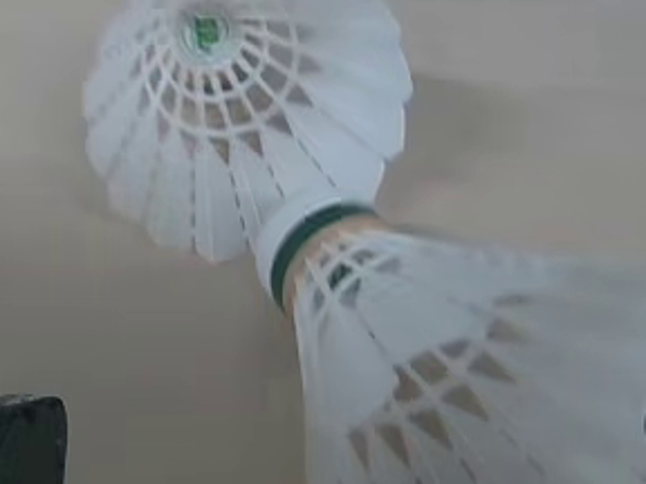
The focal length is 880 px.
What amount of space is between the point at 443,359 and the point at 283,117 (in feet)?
0.261

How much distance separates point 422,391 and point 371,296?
0.064 ft

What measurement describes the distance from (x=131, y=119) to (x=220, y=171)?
2.4cm

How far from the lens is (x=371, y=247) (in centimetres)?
15.6

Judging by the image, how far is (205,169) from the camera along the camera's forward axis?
0.634 ft

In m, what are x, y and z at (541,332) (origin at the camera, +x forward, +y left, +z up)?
(0.138, -0.034, -0.014)

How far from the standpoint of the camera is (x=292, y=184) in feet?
0.614

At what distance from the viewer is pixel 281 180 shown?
0.188 meters

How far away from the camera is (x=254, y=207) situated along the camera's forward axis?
0.186m

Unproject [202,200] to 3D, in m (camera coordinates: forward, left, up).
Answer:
(0.190, 0.026, 0.009)

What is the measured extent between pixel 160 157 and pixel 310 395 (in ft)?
0.241

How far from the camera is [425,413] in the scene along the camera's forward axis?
0.451 feet

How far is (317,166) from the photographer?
0.188 meters

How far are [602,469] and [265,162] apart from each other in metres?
0.097

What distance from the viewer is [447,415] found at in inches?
5.35

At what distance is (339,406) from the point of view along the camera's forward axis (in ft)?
0.467

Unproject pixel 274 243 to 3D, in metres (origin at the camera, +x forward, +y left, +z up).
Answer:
(0.170, 0.009, 0.000)
